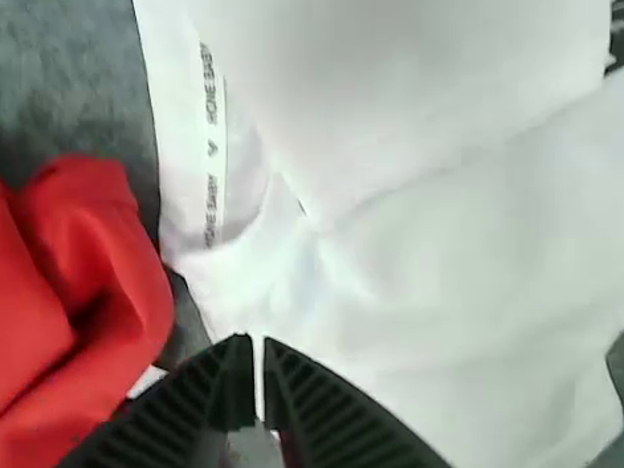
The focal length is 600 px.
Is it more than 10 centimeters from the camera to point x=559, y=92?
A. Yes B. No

A

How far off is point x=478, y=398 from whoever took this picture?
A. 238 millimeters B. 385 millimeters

A

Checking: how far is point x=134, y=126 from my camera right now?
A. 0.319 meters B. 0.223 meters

B

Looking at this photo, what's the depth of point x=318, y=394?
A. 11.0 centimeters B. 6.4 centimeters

A

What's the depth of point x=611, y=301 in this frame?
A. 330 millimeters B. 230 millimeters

B

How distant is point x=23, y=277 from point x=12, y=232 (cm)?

1.4 centimeters

